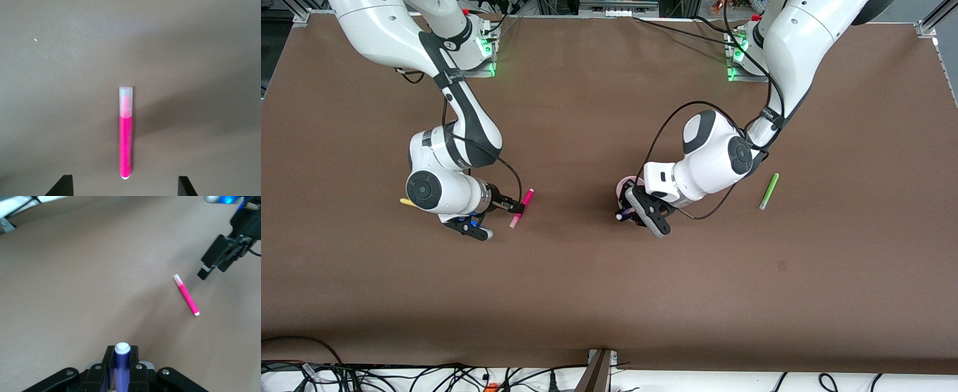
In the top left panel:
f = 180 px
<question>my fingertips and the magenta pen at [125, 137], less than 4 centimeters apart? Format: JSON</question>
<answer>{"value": false}</answer>
